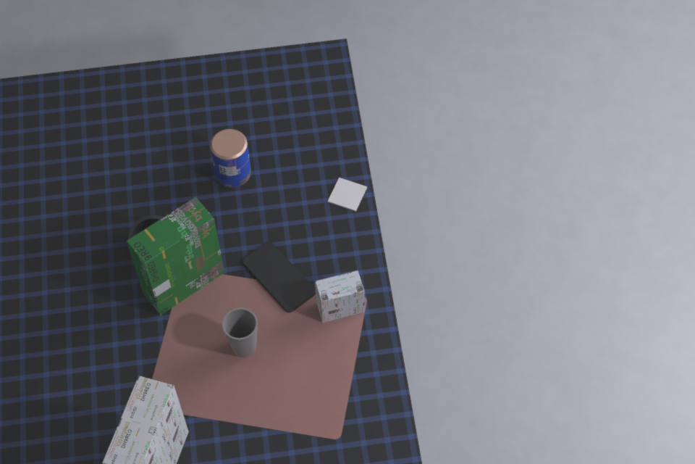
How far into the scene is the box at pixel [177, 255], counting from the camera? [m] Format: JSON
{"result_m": 2.33}

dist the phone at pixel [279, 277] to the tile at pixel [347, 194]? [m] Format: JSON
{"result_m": 0.24}

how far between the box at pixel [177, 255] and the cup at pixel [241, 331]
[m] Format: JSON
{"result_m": 0.20}

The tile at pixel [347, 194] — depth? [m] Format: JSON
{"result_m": 2.58}

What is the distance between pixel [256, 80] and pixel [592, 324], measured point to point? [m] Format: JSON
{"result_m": 1.05}

